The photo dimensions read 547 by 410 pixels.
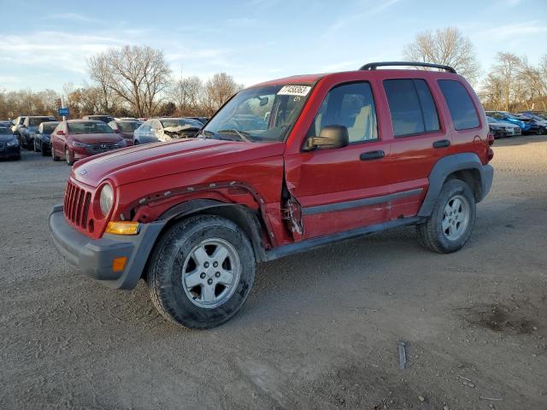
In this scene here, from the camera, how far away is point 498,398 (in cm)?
258

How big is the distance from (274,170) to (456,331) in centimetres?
184

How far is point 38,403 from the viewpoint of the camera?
256 centimetres

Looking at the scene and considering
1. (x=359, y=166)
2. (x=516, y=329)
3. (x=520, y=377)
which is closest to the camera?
(x=520, y=377)

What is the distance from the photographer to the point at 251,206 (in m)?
3.57

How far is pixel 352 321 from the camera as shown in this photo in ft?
11.6

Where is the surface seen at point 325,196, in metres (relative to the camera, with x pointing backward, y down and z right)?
(-3.94, -0.08, 0.45)

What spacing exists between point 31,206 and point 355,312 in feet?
21.8

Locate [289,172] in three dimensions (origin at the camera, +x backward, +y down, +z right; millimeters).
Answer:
(-3705, -262, 129)

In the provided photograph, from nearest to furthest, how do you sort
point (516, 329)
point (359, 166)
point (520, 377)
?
point (520, 377) → point (516, 329) → point (359, 166)

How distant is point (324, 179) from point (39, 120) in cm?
2558

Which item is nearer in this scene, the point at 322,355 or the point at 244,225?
the point at 322,355

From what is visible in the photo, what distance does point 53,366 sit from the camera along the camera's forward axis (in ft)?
9.62

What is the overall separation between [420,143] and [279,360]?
2696 mm

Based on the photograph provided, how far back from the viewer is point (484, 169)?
5.32 metres

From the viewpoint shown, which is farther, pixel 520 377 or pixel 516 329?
pixel 516 329

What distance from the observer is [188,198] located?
3.31m

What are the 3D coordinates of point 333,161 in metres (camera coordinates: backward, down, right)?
(-3.92, -0.37, 0.52)

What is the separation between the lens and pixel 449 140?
15.9ft

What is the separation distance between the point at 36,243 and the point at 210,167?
134 inches

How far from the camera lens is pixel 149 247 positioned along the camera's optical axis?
10.2 feet

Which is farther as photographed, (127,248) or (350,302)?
(350,302)

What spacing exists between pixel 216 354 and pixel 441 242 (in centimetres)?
298
